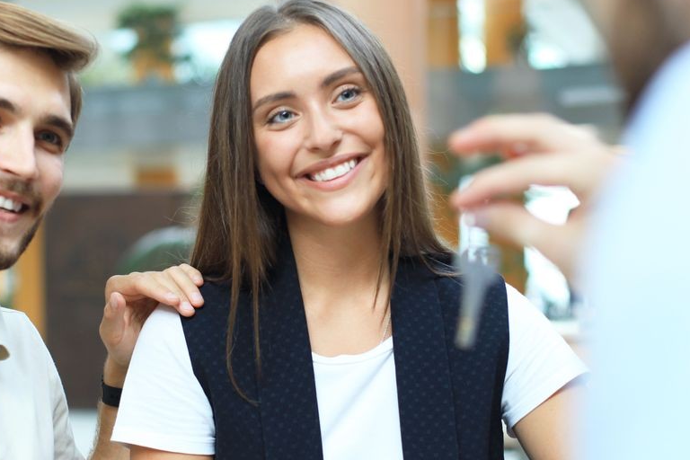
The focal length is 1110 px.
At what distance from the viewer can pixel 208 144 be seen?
1.99 m

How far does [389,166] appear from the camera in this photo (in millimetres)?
1954

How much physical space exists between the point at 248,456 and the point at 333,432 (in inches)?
5.9

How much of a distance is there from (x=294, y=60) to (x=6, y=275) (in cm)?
1669

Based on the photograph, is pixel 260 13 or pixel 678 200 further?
pixel 260 13

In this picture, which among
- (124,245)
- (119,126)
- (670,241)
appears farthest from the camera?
(119,126)

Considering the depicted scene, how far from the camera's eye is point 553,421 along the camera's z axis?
6.16 feet

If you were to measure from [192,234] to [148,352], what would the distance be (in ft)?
1.24

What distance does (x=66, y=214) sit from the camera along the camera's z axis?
13.3m

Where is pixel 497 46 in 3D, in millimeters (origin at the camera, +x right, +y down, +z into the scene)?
(2328, -2810, 17018)

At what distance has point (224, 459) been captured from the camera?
181 centimetres

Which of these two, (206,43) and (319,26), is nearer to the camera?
(319,26)

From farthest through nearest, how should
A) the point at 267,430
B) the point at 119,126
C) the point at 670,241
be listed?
the point at 119,126 > the point at 267,430 > the point at 670,241

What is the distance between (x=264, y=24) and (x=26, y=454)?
836 millimetres

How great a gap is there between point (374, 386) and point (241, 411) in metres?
0.23

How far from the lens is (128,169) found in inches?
838

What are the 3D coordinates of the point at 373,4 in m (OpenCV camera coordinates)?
(0.20, -1.58, 7.80)

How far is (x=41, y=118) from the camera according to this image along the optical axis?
1.81m

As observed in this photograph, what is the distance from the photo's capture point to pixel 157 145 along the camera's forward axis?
775 inches

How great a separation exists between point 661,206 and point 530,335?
4.59ft

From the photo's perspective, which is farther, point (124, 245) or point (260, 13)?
point (124, 245)

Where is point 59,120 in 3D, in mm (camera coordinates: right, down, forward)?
(-477, -183, 1846)

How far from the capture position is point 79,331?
13.1m
